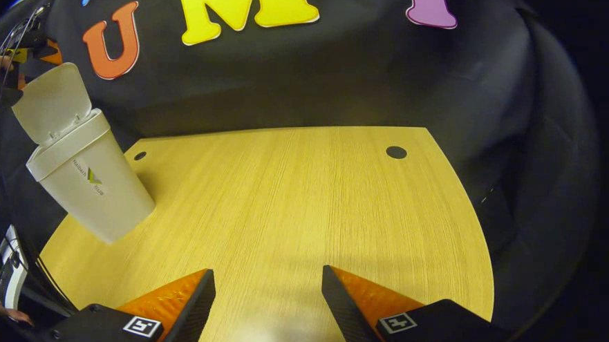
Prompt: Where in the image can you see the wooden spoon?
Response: Not found.

